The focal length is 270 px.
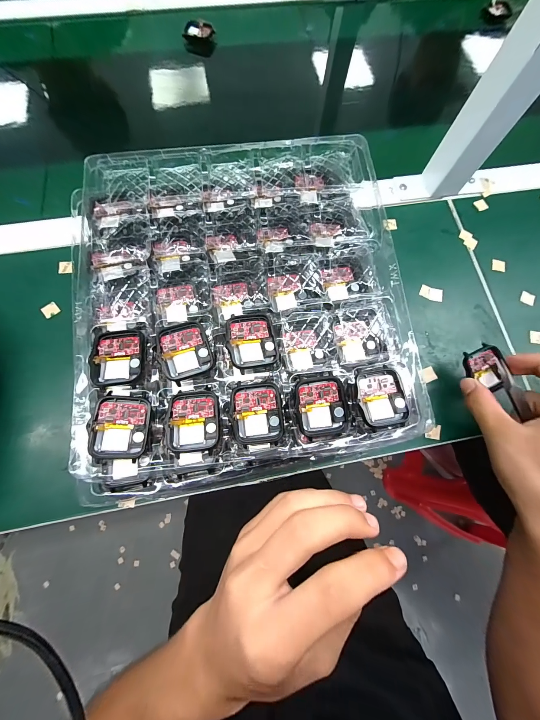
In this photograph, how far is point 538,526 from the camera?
217 mm

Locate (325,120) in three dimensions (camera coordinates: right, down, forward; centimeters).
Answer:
(13.1, -56.9, 63.6)

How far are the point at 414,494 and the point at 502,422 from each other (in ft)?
2.50

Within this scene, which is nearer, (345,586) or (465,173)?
(345,586)

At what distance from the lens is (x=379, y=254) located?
9.34 inches

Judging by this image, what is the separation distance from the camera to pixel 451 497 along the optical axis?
29.39 inches

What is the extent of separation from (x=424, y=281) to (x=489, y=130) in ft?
0.52

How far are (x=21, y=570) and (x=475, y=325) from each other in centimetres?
130.1

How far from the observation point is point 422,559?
2.951ft

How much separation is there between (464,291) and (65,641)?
4.360 ft

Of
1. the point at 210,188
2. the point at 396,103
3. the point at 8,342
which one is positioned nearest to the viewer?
the point at 210,188

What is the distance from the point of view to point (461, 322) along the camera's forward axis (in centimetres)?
31.4

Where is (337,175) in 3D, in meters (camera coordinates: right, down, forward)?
(0.066, -0.181, 0.263)

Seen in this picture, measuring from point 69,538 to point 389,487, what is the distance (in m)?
1.05

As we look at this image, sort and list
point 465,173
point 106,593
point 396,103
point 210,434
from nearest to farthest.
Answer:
point 210,434 < point 465,173 < point 106,593 < point 396,103

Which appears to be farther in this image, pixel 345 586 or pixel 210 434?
pixel 210 434

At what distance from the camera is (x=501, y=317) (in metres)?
0.32

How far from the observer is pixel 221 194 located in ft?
0.83

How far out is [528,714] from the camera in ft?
0.78

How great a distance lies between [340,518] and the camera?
5.76 inches

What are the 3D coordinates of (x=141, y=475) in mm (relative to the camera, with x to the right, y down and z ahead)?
(-95, 86, 199)

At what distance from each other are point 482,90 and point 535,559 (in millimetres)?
439

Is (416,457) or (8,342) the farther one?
(416,457)
